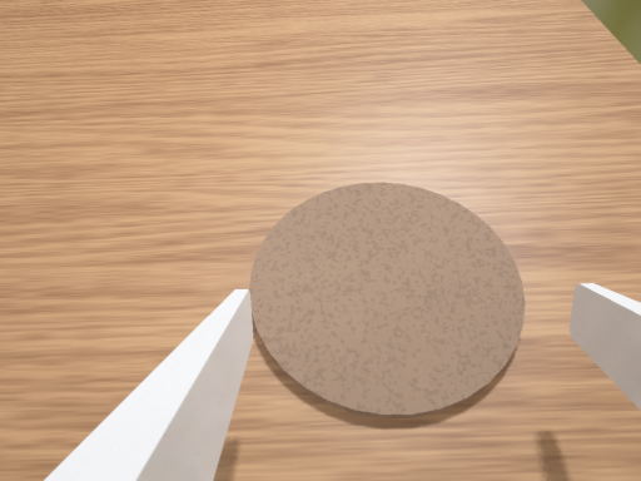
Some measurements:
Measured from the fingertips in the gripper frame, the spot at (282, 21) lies 5.6 centimeters left, 11.9 centimeters up and 22.5 centimeters forward.
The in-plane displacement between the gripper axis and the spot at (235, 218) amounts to 6.4 centimeters left and 1.0 centimeters up.
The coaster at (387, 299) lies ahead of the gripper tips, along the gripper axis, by 3.3 centimeters.
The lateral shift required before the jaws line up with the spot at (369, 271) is 0.7 centimeters left.
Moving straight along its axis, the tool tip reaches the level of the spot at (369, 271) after 4.3 centimeters.
